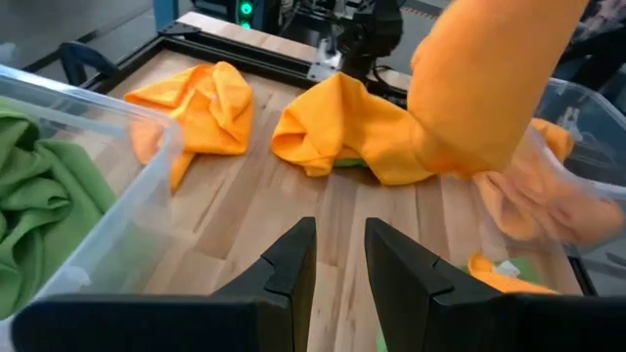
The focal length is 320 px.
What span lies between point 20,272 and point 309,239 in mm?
264

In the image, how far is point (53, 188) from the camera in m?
0.26

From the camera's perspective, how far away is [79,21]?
7.381 ft

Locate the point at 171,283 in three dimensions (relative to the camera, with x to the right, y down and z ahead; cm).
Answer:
(-14.5, 10.5, 31.8)

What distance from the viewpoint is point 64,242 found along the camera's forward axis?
258 millimetres

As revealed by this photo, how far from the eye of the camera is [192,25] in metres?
0.64

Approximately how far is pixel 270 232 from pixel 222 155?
14.1cm

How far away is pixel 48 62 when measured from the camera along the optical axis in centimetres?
187.5

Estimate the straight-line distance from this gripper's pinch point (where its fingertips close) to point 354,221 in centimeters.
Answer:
31.3

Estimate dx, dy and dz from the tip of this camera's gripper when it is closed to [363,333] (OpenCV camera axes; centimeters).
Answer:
(3.9, 13.9, 21.4)

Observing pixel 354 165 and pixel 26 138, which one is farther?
pixel 354 165

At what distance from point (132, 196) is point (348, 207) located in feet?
0.92

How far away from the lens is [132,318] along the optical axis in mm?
34

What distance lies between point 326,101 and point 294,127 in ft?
0.20

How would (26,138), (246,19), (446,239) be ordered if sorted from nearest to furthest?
(26,138), (446,239), (246,19)

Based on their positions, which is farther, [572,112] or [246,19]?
[246,19]

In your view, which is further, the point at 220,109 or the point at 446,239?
the point at 220,109

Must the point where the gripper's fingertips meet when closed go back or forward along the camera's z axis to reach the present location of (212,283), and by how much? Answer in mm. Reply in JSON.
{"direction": "forward", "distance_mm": 217}

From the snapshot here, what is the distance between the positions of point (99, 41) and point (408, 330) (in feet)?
8.91

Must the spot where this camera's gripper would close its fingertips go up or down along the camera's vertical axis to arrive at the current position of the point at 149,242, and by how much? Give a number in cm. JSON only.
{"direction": "down", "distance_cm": 4.0}

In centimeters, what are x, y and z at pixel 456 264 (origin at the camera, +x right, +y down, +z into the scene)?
(18.1, 10.9, 40.3)

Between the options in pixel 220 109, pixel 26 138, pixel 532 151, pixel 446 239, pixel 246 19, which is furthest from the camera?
pixel 246 19

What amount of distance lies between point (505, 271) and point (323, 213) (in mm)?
227

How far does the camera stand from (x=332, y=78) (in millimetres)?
488

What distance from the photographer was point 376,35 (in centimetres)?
50.8

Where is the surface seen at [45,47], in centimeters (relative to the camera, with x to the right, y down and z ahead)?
(-169.3, -82.9, 196.7)

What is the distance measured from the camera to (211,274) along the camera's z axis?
332 mm
